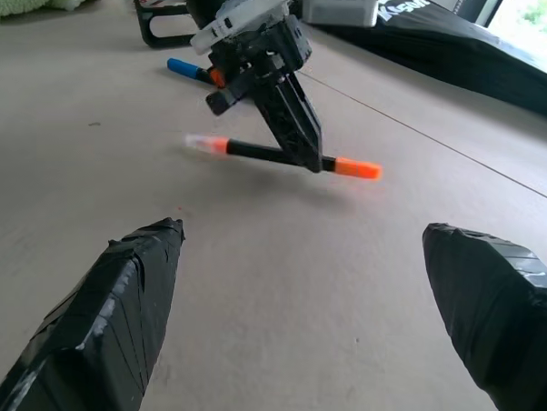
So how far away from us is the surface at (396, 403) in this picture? About 15.1 cm from the camera.
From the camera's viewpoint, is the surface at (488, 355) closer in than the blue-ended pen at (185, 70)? Yes.
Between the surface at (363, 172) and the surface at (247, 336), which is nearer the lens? Should be the surface at (247, 336).
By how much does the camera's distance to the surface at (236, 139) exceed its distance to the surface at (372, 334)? By about 8.4 cm.
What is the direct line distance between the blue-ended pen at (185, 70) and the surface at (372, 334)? Around 25.3 cm.
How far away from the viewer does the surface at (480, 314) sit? Estimated at 7.4 cm.
